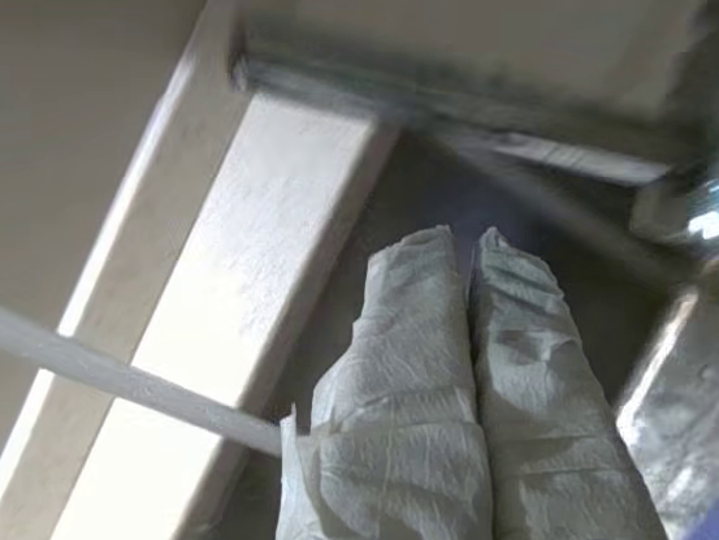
Query: Straight-line distance, the surface at (156, 103) to the surface at (13, 210)?
Result: ~10.4cm
Query: Less than 28cm from the camera: is that where the surface at (243, 181) is? Return a boolean.
Result: false
Query: Can you see whether the surface at (13, 210) or the surface at (698, 125) is farther from the camera?
Result: the surface at (13, 210)
Query: How far away does the surface at (156, 103) sit from the point where this was shot?
Result: ~51.0cm
Query: what depth is the surface at (342, 83) at
Result: ~11.9cm
